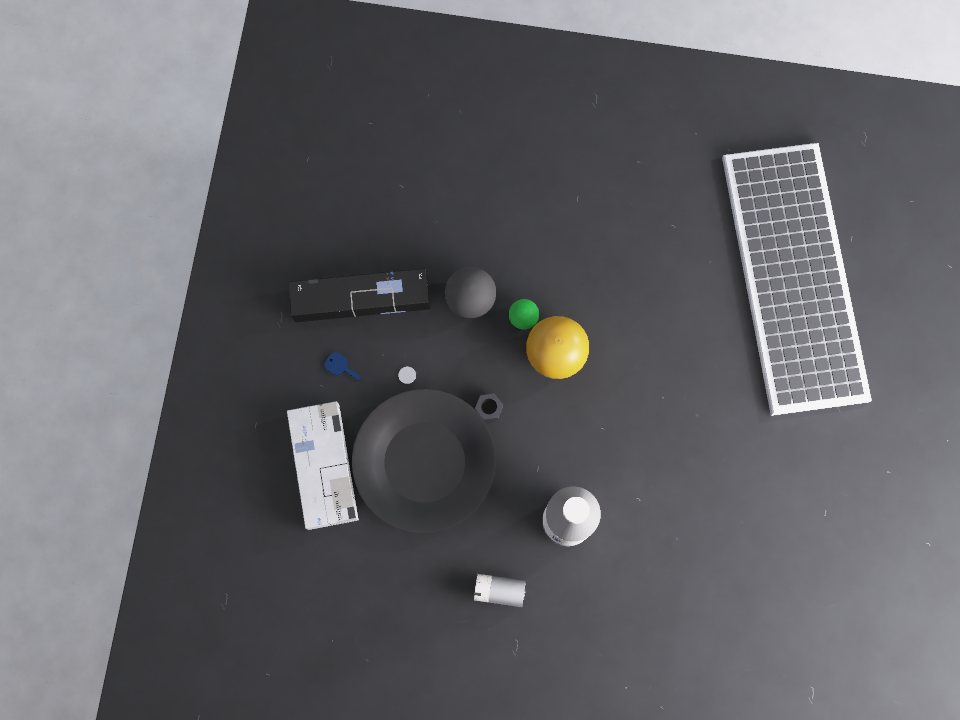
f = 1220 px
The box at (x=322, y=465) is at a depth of 1.54m.
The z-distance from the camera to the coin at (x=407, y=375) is 1.60m.
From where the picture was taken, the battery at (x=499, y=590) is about 1.51m away.
